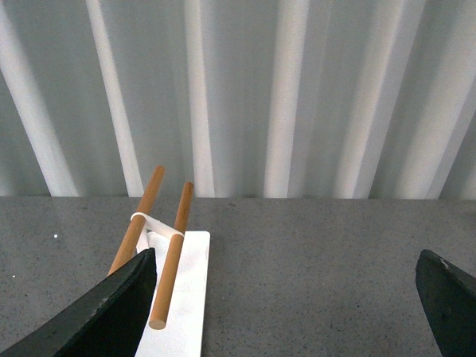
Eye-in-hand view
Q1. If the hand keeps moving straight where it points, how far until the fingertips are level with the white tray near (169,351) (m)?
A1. 0.148

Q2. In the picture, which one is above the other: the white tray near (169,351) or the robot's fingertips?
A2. the robot's fingertips

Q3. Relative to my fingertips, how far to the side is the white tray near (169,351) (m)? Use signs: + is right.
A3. -0.107

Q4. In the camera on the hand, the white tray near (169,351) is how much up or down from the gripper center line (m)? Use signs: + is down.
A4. 0.269

